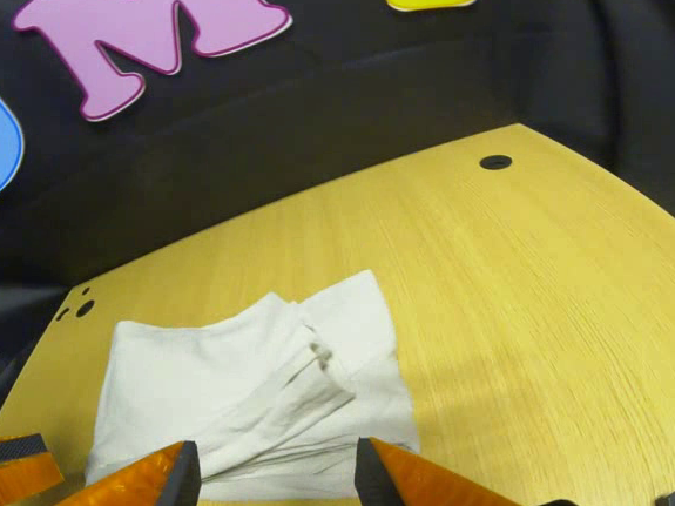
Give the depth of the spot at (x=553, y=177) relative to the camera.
About 50.2 cm.
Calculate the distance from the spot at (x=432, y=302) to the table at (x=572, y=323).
About 15.3 cm.
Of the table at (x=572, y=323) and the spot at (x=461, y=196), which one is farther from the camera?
The spot at (x=461, y=196).
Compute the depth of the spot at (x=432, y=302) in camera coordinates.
About 39.1 cm.
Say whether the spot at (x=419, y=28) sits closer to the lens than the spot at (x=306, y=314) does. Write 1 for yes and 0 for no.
0
